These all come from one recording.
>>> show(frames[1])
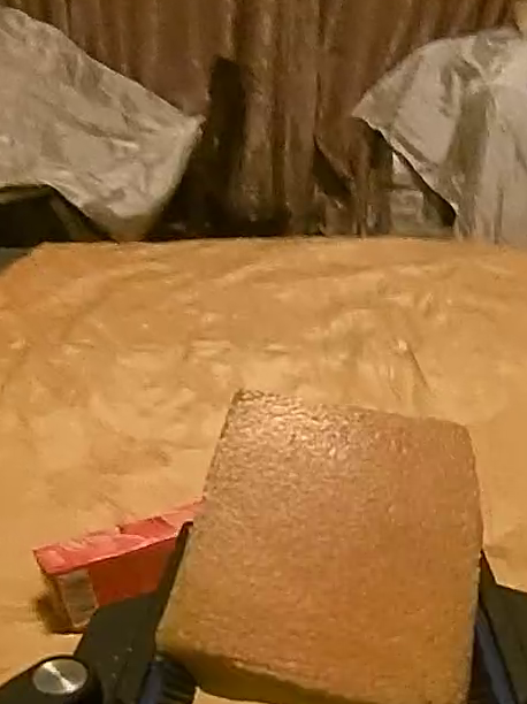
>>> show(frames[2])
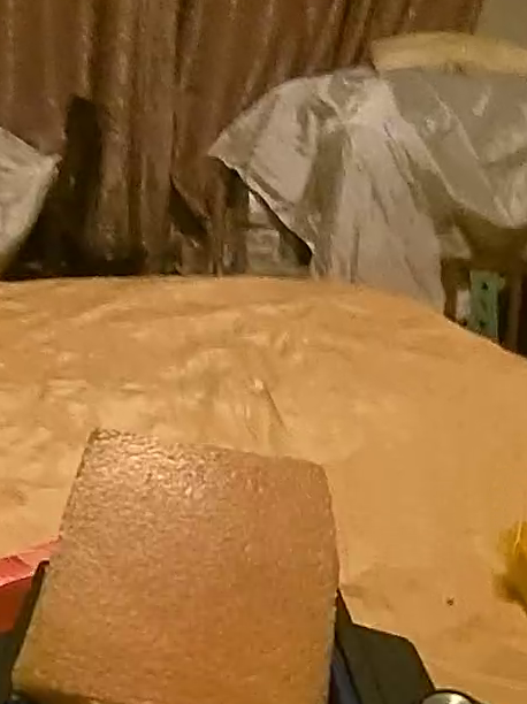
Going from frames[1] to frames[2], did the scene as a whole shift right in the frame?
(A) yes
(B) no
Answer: B
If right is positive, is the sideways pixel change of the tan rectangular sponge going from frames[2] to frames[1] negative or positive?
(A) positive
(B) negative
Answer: A
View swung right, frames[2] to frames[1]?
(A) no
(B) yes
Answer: A
